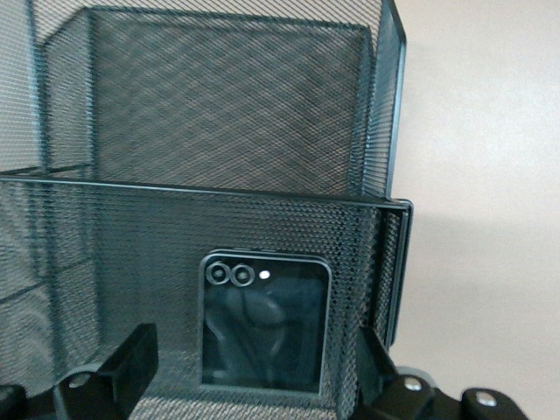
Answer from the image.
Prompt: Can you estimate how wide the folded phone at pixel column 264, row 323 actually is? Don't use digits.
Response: seven centimetres

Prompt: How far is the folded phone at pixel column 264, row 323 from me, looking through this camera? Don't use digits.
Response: nineteen centimetres

